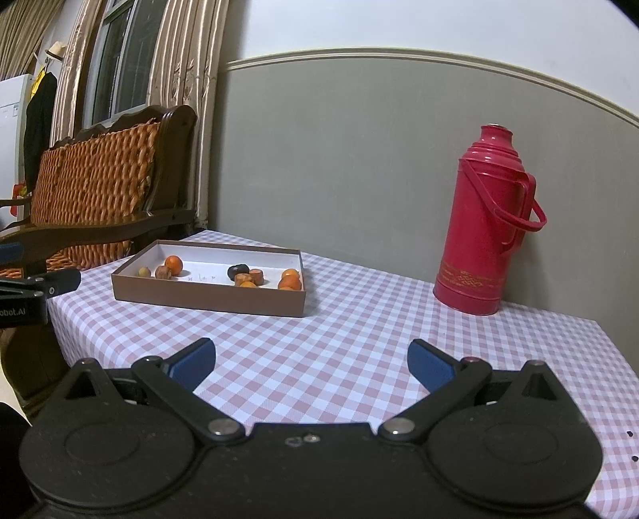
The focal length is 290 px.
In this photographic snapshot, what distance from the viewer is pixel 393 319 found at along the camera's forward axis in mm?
487

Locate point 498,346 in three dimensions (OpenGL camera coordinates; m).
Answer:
(0.309, -0.126, -0.414)

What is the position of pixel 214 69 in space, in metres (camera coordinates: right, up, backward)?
(-0.306, 0.632, -0.743)

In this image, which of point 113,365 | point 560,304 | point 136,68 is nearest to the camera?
point 113,365

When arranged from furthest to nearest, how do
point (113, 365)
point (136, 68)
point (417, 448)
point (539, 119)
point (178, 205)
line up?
point (136, 68), point (178, 205), point (539, 119), point (113, 365), point (417, 448)

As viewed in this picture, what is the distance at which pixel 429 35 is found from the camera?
20.92 inches

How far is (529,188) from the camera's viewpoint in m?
0.395

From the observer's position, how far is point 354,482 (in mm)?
41

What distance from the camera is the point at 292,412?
0.910ft

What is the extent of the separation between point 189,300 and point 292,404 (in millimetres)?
247

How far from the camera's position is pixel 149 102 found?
84.0cm

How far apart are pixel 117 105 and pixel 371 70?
56.80 inches

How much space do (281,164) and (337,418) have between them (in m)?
0.690

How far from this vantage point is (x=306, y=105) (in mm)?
712

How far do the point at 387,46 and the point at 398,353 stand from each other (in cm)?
70.8

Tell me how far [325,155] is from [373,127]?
0.145 meters

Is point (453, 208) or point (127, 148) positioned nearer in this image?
point (453, 208)

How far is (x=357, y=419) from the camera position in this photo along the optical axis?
0.275 m

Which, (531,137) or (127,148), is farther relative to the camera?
(127,148)

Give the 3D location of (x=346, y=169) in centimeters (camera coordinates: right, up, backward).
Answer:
(8.7, 25.5, -71.5)

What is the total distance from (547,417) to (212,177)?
1.001 meters

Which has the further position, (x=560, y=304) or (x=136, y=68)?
(x=136, y=68)

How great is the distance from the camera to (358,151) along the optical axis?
68.9cm
